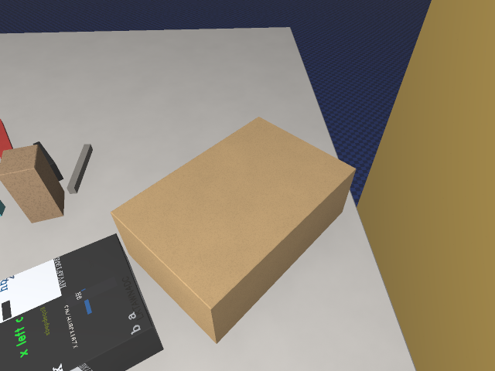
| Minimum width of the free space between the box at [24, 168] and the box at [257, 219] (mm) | 115 mm |
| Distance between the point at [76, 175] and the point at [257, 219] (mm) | 293 mm |
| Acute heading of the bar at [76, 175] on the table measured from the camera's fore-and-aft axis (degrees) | 4 degrees |
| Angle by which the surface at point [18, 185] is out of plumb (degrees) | 0 degrees |
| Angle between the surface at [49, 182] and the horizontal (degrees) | 90 degrees |
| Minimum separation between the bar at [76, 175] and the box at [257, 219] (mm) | 137 mm |
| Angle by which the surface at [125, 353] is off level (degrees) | 90 degrees |
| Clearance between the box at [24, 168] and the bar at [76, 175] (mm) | 6 mm |
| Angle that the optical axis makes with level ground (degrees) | 46 degrees |
